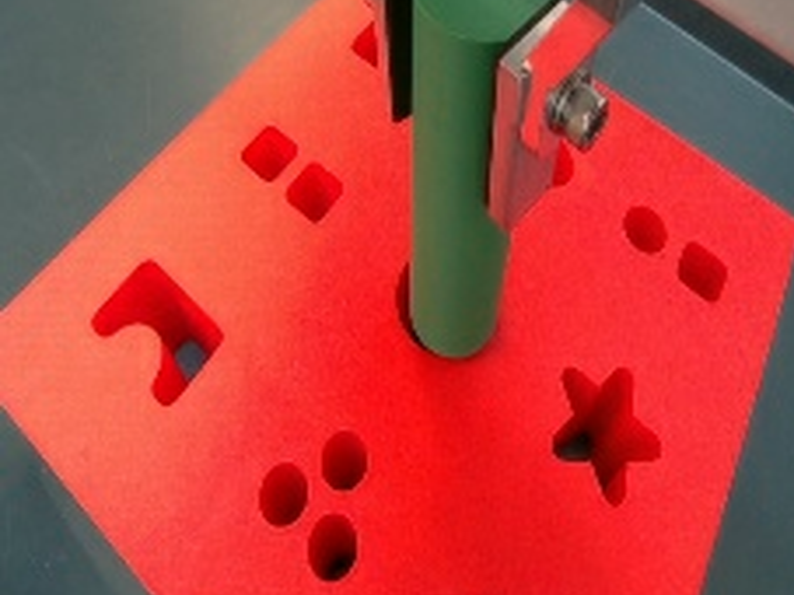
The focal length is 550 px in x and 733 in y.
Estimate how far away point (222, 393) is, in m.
0.18
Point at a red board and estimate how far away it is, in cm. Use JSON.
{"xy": [327, 502], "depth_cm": 17.0}
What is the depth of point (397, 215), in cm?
21.8
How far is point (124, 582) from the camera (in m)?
0.20
